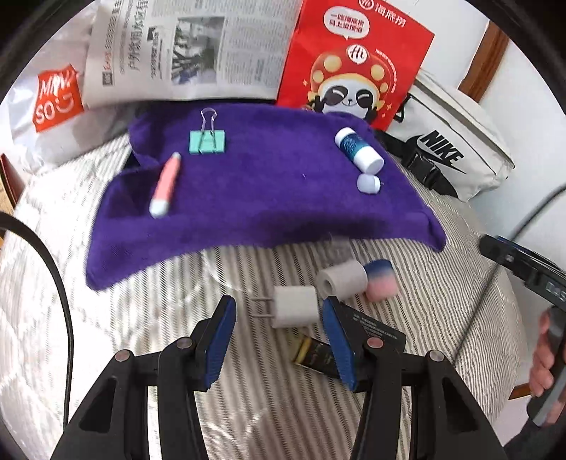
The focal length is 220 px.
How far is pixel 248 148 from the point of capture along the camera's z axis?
0.25 meters

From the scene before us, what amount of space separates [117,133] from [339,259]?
1.171 ft

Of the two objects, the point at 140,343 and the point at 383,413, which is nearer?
the point at 383,413

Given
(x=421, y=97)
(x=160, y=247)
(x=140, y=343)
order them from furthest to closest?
(x=421, y=97) → (x=160, y=247) → (x=140, y=343)

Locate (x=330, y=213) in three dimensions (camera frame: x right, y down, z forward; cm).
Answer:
(4.3, -2.7, 17.6)

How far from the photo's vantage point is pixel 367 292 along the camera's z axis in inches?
7.02

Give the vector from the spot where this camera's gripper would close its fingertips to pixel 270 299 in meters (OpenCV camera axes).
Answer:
(-0.006, 0.008, 0.036)

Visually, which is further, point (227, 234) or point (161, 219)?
point (227, 234)

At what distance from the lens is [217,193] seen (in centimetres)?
20.3

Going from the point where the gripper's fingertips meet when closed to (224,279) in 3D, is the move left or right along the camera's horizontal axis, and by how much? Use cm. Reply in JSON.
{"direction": "left", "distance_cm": 4.3}

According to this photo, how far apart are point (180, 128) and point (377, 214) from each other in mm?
260

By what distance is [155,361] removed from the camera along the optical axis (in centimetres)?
6.7

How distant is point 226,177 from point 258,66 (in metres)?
0.18

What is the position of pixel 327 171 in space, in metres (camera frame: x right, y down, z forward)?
(0.061, -0.094, 0.260)

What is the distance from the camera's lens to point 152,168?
177 mm

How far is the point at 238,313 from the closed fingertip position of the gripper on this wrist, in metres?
0.04

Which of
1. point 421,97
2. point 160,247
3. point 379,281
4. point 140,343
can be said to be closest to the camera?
point 140,343

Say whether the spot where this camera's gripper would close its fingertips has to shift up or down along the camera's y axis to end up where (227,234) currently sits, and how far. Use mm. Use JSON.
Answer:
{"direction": "up", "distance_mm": 43}

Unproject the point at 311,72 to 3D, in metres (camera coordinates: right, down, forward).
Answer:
(0.047, -0.252, 0.240)

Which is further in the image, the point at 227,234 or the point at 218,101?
the point at 218,101

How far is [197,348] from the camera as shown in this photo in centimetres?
7.2

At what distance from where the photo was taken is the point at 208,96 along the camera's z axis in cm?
22.2

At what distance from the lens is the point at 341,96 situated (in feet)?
0.90

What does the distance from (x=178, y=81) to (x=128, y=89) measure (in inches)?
2.76

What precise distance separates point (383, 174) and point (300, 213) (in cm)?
18.4

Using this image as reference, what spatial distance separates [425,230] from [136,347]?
0.32m

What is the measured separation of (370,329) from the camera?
15.7 centimetres
